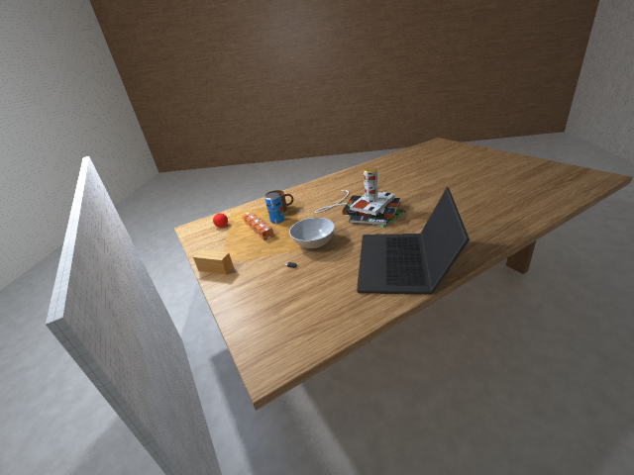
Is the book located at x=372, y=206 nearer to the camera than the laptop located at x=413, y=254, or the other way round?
laptop
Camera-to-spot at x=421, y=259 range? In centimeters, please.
104.3
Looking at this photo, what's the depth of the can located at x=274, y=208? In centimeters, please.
136.3
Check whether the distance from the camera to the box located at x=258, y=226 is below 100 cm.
no
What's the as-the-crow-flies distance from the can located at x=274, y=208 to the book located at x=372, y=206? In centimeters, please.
40.6
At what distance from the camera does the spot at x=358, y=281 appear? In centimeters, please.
99.4
